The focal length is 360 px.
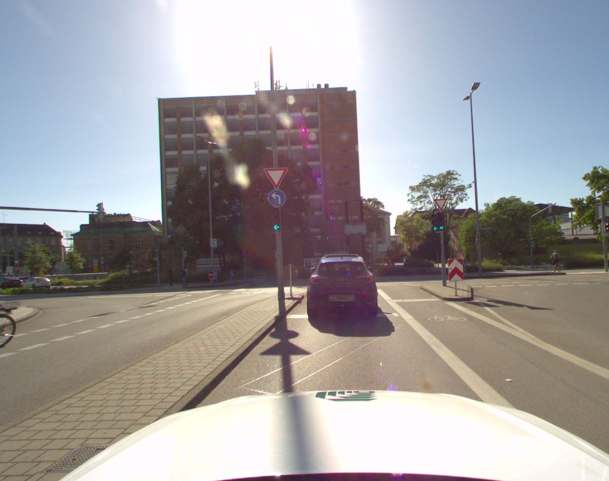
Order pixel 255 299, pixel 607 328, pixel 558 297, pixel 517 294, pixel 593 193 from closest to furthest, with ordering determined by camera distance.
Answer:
pixel 607 328 → pixel 558 297 → pixel 517 294 → pixel 255 299 → pixel 593 193

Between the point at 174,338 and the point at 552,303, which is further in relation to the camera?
the point at 552,303

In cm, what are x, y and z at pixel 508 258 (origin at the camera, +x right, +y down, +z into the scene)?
(2543, 219, 4289)

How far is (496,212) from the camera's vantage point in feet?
130

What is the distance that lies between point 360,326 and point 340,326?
18.9 inches

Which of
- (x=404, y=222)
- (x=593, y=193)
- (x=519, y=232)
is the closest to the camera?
(x=519, y=232)

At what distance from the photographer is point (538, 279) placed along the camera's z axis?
1739 cm

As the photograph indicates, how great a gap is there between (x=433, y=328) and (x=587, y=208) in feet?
161

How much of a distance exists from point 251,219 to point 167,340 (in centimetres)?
4477

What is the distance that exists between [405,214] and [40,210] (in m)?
64.8

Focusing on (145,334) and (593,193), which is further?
(593,193)

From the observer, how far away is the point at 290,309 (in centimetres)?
1043

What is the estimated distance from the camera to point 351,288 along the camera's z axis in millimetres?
8513

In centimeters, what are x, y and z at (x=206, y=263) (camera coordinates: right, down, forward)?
(-1752, 426, 6802)

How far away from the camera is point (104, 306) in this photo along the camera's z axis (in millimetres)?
16222

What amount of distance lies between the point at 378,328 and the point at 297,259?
2004 inches

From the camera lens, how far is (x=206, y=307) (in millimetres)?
12496

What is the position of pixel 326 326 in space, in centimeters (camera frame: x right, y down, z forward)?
(50, 190, 801)

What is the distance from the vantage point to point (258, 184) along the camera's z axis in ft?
190

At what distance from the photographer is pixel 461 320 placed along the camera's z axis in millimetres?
7836

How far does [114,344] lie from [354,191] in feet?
242

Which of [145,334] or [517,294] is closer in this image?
[145,334]

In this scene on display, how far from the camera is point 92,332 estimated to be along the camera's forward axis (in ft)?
29.9
